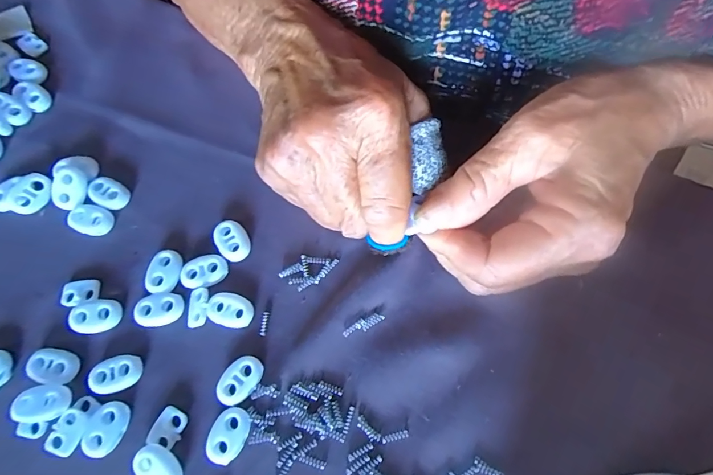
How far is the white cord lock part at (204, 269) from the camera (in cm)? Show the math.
Edges: (180, 274), (228, 268)
Actual size ≈ 2.4 cm
Size in pixels = √((228 - 180)² + (274 - 268)²) = 48 px
Focal length ≈ 410 px
Depth = focal length · actual size / size in pixels = 410 · 2.4 / 48 = 20.5 cm
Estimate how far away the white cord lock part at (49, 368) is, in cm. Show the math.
Edges: (25, 365), (80, 367)
Actual size ≈ 2.5 cm
Size in pixels = √((80 - 25)² + (367 - 365)²) = 55 px
Depth = focal length · actual size / size in pixels = 410 · 2.5 / 55 = 18.6 cm
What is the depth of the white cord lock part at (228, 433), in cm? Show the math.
Edges: (240, 407), (216, 464)
Actual size ≈ 2.7 cm
Size in pixels = √((240 - 216)² + (464 - 407)²) = 62 px
Depth = focal length · actual size / size in pixels = 410 · 2.7 / 62 = 17.9 cm
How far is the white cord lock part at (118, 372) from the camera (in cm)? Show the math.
Edges: (87, 383), (143, 365)
Actual size ≈ 2.7 cm
Size in pixels = √((143 - 87)² + (383 - 365)²) = 59 px
Depth = focal length · actual size / size in pixels = 410 · 2.7 / 59 = 18.8 cm
